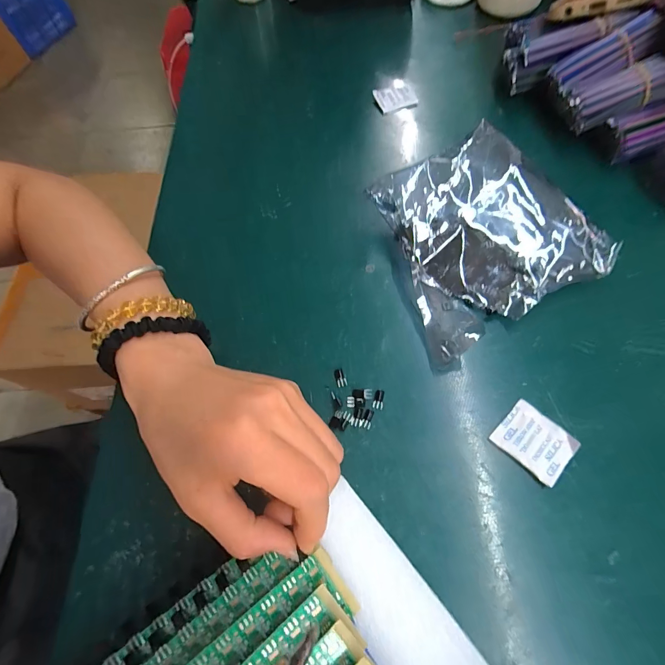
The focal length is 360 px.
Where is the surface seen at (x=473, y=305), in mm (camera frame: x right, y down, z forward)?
(100, -19, 255)

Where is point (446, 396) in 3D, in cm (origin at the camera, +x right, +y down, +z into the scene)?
(7.4, 4.2, 23.5)

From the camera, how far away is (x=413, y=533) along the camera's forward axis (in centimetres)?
20.1

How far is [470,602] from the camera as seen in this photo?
185 mm

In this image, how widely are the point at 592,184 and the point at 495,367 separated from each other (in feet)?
0.715

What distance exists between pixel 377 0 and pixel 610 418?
1.779ft

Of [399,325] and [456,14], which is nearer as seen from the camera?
[399,325]

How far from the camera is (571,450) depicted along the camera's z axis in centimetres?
21.4

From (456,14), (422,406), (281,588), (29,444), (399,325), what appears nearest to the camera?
(281,588)

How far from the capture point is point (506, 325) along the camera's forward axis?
0.251m

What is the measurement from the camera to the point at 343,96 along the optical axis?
38.0 centimetres

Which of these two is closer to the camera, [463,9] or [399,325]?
[399,325]

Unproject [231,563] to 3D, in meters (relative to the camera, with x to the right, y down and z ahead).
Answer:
(-0.051, 0.118, 0.184)

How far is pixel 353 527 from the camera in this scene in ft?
0.629

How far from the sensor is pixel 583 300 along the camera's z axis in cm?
25.6

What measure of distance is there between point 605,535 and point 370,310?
0.187m

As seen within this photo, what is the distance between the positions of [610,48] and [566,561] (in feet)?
1.317

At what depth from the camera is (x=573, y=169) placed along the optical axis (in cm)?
33.6

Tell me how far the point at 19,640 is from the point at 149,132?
175.7cm

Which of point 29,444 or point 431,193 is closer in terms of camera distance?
point 431,193

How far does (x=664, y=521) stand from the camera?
0.195 metres

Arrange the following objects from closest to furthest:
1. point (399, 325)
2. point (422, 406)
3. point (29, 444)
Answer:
1. point (422, 406)
2. point (399, 325)
3. point (29, 444)
